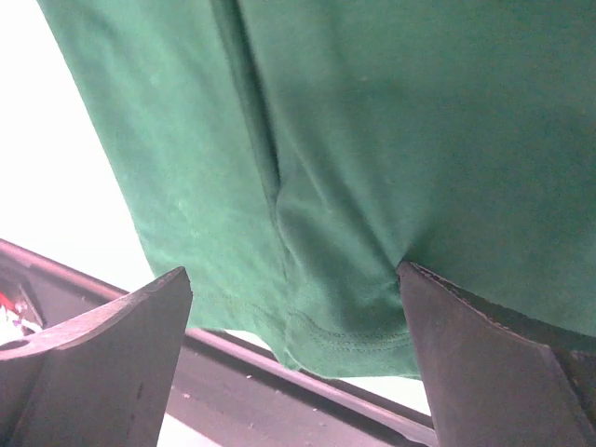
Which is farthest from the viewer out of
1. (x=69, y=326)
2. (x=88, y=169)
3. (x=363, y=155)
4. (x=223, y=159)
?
(x=88, y=169)

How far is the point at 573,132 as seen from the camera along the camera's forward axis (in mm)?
101

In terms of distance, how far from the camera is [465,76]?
0.339 ft

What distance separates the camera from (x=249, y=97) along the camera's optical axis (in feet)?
0.44

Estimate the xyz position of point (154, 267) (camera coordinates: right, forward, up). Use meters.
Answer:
(-0.091, 0.223, -0.023)

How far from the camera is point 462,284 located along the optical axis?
0.14 meters

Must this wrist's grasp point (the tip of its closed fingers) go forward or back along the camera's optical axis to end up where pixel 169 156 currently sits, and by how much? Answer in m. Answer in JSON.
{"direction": "forward", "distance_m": 0.026}

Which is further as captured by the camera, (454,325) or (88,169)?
(88,169)

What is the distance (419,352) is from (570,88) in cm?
9.3

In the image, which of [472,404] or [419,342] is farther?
[419,342]

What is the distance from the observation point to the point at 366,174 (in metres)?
0.13

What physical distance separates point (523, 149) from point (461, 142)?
18 millimetres

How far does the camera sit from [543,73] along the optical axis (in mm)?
96

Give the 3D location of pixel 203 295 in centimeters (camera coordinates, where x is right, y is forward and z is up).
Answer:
(-5.9, 22.0, -3.9)

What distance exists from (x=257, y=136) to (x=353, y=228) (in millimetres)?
52

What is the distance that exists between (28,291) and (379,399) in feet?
1.24

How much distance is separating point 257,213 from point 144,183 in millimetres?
73

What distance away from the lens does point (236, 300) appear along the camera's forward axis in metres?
0.21

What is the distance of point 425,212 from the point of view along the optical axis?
127 mm

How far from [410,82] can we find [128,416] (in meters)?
0.12

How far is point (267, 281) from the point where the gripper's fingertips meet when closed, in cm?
4.1

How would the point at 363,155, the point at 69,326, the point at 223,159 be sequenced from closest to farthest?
the point at 69,326 < the point at 363,155 < the point at 223,159

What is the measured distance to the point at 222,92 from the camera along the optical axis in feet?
0.46

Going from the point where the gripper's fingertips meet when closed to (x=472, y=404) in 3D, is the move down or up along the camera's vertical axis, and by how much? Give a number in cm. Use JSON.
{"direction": "down", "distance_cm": 2.5}

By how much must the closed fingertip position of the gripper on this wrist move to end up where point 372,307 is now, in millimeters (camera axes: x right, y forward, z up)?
(33, 8, -16)

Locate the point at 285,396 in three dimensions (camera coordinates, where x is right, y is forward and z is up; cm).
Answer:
(-1.0, 25.5, -11.7)

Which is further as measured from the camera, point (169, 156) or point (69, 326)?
point (169, 156)
